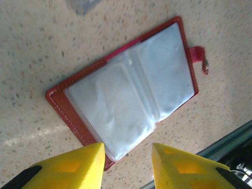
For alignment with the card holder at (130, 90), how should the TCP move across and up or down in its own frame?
right by 0.1 in, up by 0.3 in
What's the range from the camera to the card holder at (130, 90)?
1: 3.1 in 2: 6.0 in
2
